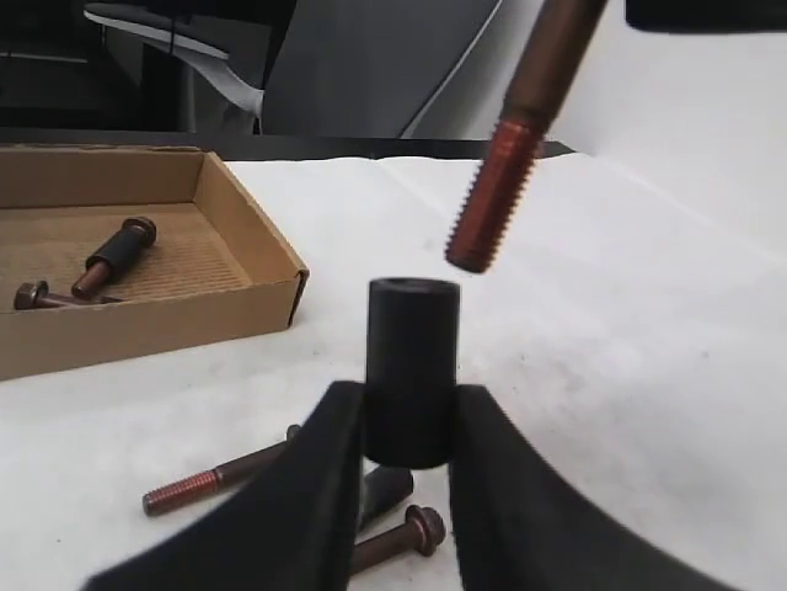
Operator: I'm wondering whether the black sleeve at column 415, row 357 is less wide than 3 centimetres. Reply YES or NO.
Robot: YES
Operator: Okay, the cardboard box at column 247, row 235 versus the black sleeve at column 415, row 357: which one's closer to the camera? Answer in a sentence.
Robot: For the cardboard box at column 247, row 235 versus the black sleeve at column 415, row 357, closer to the camera is the black sleeve.
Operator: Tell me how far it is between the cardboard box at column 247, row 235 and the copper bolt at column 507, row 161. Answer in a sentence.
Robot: The real-world distance between the cardboard box at column 247, row 235 and the copper bolt at column 507, row 161 is approximately 30.5 centimetres.
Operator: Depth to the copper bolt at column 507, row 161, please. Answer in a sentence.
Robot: Measured from the camera, the copper bolt at column 507, row 161 is 9.9 centimetres away.
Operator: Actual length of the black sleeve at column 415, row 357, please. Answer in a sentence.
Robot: The span of the black sleeve at column 415, row 357 along its longest direction is 3.5 centimetres.
